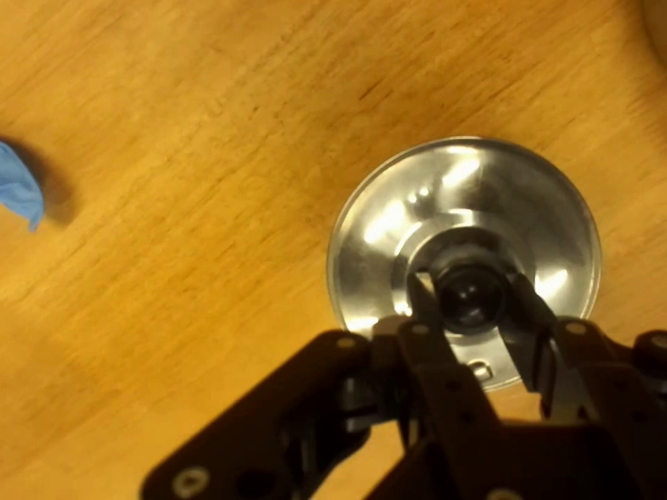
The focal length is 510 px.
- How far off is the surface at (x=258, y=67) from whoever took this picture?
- Approx. 209 millimeters.
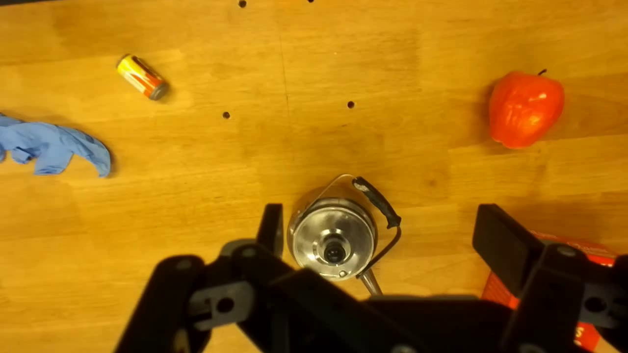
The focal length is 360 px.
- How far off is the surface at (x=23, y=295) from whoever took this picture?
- Approx. 546 millimeters.
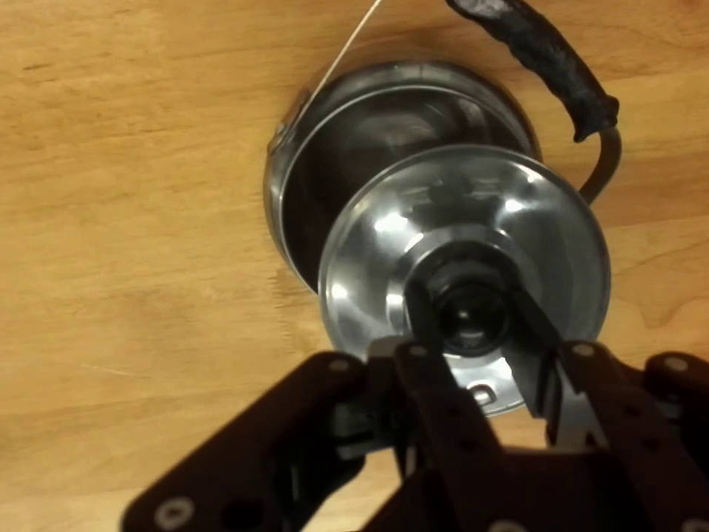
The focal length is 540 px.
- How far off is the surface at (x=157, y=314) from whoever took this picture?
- Approx. 304 millimeters.
